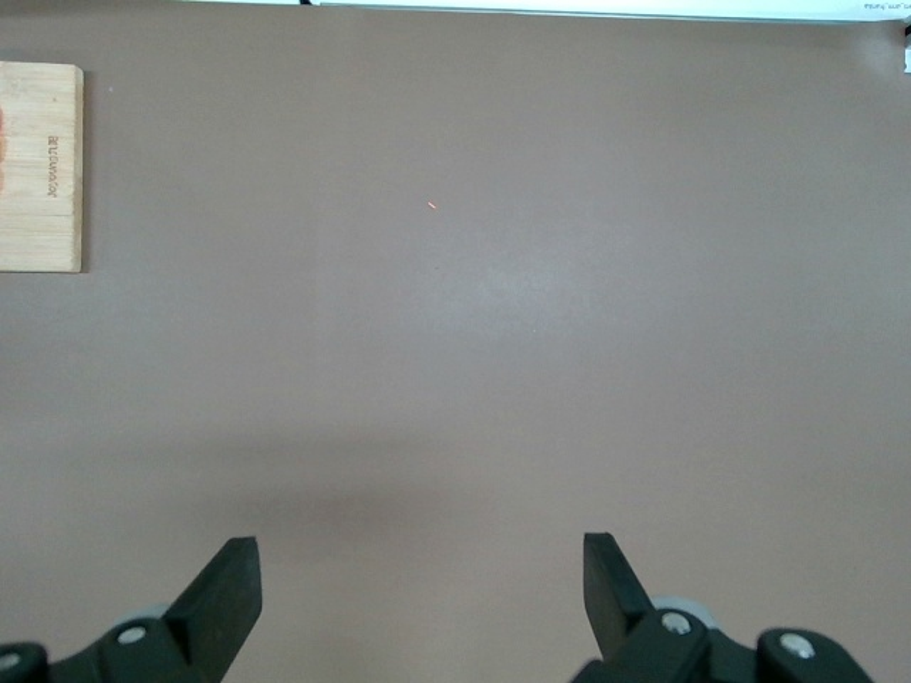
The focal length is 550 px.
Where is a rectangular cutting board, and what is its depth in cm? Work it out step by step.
Location: (39, 93)
Endpoints: (41, 64), (41, 271)
Apparent span = 271 − 64 = 207 px
True span ≈ 23.8 cm
Distance = focal length × true span ÷ apparent span = 550 × 23.8 ÷ 207 = 63.2 cm
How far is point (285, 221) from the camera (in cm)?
65.7
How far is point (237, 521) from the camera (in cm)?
65.7
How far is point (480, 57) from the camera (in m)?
0.665
